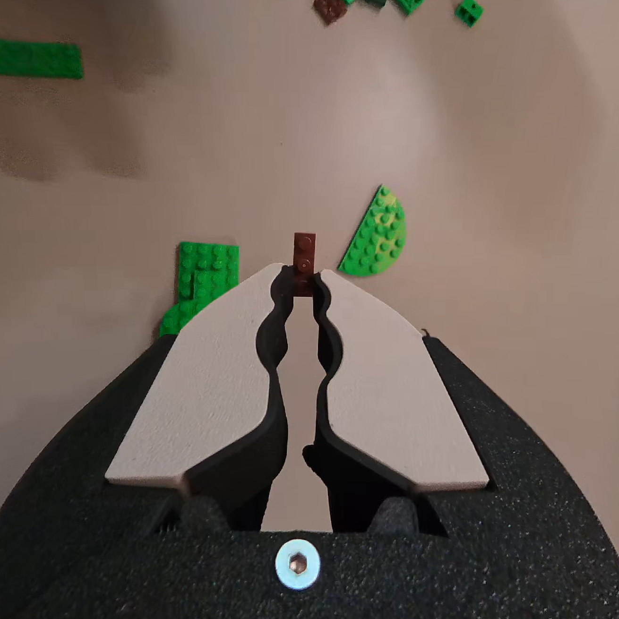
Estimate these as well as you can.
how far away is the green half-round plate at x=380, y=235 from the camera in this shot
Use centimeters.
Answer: 24.2 cm
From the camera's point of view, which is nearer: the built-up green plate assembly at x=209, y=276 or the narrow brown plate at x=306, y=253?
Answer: the narrow brown plate
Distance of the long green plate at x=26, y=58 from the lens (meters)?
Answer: 0.187 m
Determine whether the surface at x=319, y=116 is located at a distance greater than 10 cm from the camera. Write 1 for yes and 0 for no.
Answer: 1
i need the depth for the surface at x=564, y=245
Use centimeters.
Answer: 28.9 cm
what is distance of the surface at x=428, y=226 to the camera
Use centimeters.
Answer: 25.6 cm
